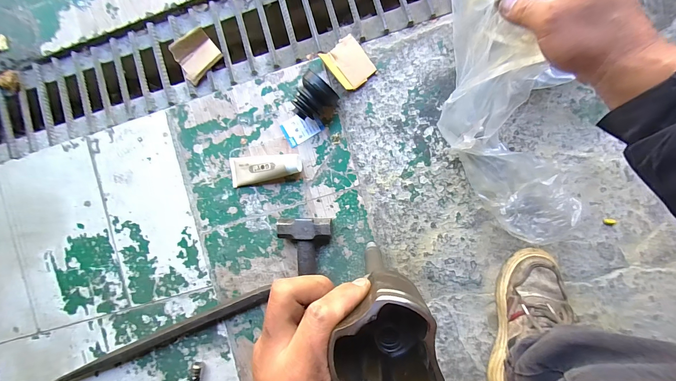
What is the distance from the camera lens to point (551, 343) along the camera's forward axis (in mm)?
374

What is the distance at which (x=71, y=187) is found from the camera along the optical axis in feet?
2.162

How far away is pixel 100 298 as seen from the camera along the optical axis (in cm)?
67.5

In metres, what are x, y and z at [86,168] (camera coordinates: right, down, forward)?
(-0.551, -0.049, 0.658)

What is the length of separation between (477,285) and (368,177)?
1.016ft

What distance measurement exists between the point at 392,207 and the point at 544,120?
343mm

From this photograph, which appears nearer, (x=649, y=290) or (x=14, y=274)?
(x=649, y=290)

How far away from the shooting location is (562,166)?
589 millimetres

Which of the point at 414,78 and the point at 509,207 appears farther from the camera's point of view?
the point at 414,78

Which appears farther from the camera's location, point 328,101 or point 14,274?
point 14,274

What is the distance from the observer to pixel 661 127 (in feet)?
0.795

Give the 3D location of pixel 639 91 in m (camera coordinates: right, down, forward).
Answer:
(0.242, -0.079, 0.242)

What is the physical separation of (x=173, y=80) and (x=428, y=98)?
0.553 metres

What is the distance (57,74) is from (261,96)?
48.4 cm

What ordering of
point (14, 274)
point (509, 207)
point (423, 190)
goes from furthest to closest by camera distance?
1. point (14, 274)
2. point (423, 190)
3. point (509, 207)

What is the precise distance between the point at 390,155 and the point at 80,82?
0.716 metres

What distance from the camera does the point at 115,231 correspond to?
26.00 inches

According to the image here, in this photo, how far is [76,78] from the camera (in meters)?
0.682

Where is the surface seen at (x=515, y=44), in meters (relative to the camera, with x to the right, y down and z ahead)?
(0.209, -0.171, 0.354)

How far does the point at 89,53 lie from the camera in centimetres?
67.8

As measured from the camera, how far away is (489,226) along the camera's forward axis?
23.55 inches

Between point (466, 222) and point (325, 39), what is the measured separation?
47.7cm

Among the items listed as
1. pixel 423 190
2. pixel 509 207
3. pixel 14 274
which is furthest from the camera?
pixel 14 274
